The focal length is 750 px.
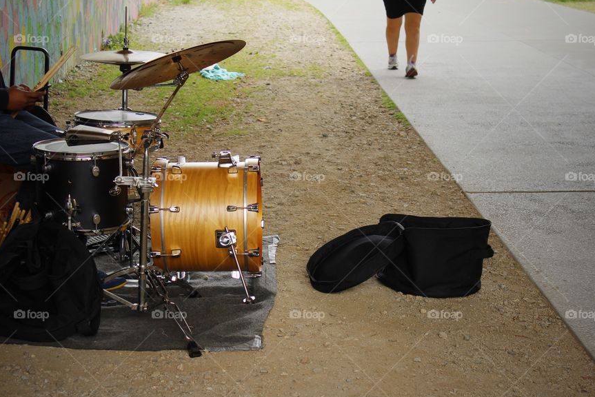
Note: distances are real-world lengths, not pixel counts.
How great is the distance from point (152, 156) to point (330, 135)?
1872mm

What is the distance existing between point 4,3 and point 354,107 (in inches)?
150

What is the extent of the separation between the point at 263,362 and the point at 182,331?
0.45m

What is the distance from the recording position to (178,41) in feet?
40.3

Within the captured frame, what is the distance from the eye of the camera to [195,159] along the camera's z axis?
657cm

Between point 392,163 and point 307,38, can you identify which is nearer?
point 392,163

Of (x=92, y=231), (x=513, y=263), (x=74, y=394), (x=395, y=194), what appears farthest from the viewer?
(x=395, y=194)

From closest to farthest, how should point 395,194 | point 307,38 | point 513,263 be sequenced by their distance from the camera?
point 513,263 → point 395,194 → point 307,38

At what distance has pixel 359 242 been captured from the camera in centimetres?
429

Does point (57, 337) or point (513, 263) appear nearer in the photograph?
point (57, 337)

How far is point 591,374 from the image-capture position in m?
3.47

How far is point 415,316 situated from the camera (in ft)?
13.1

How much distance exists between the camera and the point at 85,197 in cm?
380

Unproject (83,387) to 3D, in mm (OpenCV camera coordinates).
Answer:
(-934, 824, 3294)

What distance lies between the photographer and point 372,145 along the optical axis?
7.19 m

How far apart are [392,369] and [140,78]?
5.87 ft

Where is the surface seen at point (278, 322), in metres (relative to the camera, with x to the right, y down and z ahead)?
(-0.10, 0.64, 3.91)

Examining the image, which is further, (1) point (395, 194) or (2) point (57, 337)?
(1) point (395, 194)

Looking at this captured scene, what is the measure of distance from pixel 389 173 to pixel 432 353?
9.47 feet

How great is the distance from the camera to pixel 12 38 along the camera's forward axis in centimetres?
747

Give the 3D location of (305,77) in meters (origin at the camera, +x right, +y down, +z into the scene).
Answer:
(0.11, -1.63, 10.13)

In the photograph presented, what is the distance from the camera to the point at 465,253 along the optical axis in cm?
418

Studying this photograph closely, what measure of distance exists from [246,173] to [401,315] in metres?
1.12
